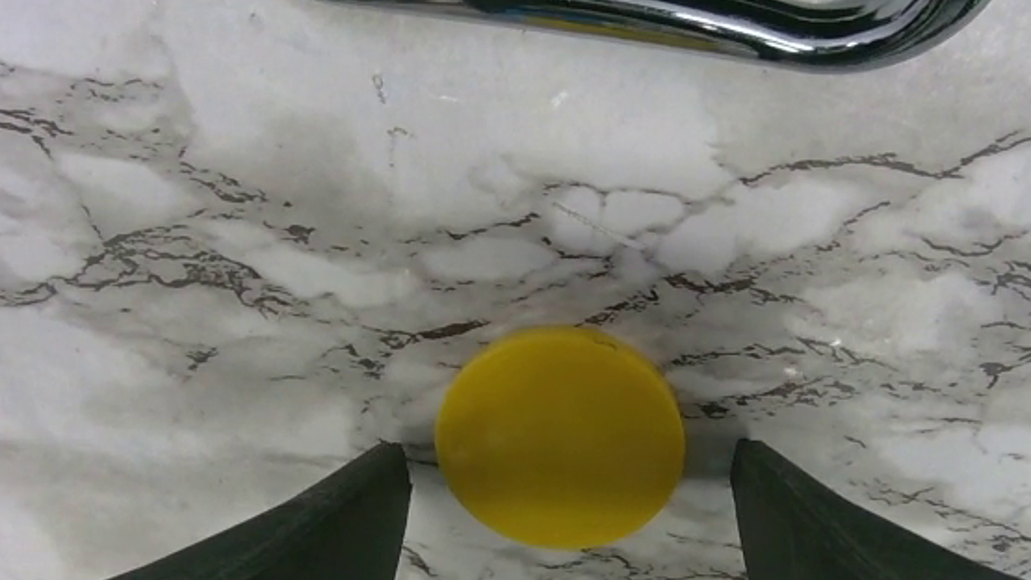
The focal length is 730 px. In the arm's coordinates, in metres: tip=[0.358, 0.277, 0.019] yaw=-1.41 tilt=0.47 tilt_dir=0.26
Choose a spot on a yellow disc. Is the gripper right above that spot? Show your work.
Yellow disc: at (560, 434)
Going straight down, the gripper lands at: (569, 459)
Error right in the picture ≈ -0.001 m
Error up in the picture ≈ 0.007 m
Picture right, in the arm's axes = (cos(yaw), sin(yaw)) = (cos(-1.41), sin(-1.41)) = (0.160, -0.987)
Picture up, in the arm's axes = (-sin(yaw), cos(yaw)) = (0.987, 0.160)
Move = error right × picture right + error up × picture up = -0.001 × (0.160, -0.987) + 0.007 × (0.987, 0.160) = (0.007, 0.002) m
Target = tip + move = (0.358, 0.277) + (0.007, 0.002) = (0.365, 0.279) m
Length of the move = √(0.007² + 0.002²) = 0.007 m
Lined up (within 0.02 m)? 0.007 < 0.02, so yes
